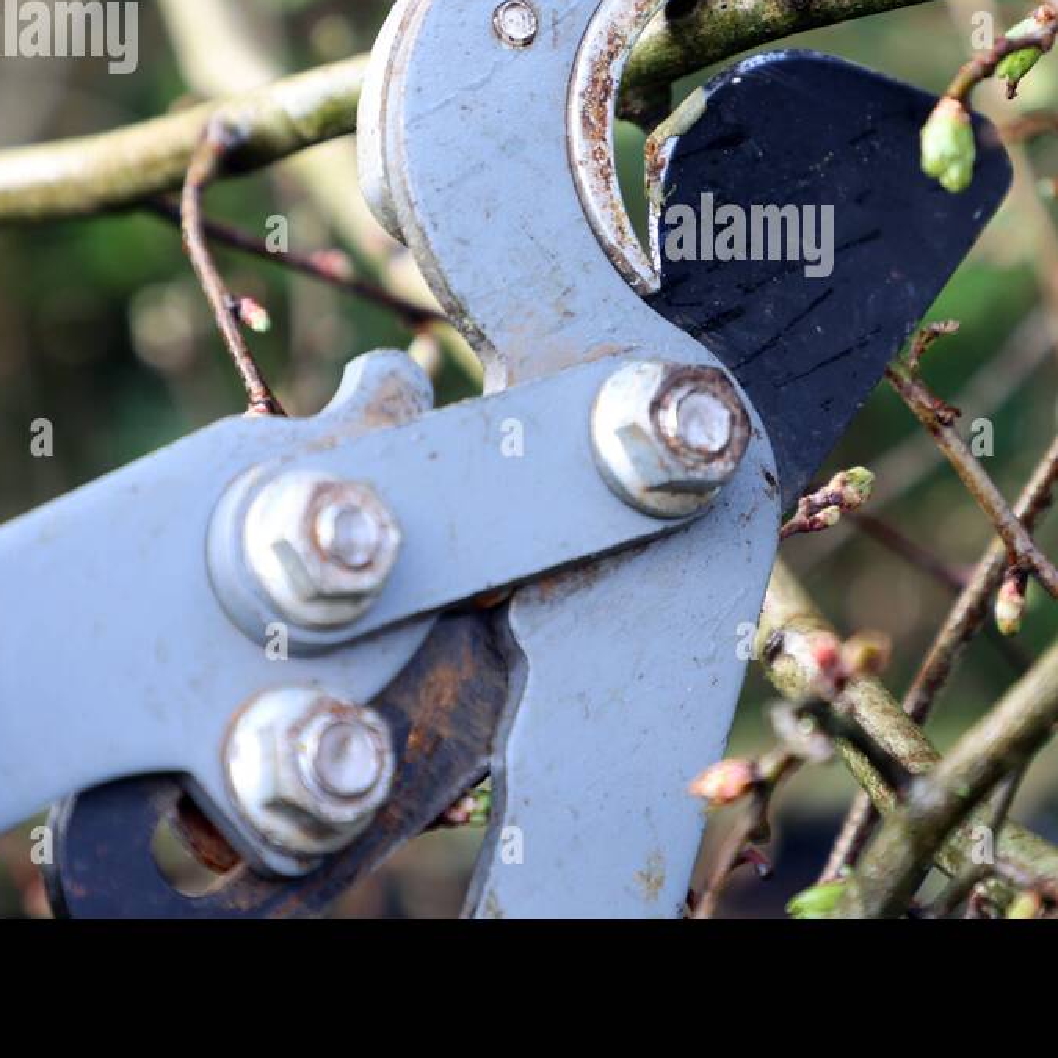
The width of the thin twig at x=212, y=270 is 0.3 cm.
The real-world distance between the metal pivot bolt at x=307, y=768 and the thin twig at x=212, y=270 is approximately 7.7 cm.
Measured across, the metal pivot bolt at x=307, y=768 comes to 1.8 cm.
The z-distance from the camera to the thin twig at x=212, y=270 is 37.1 cm.
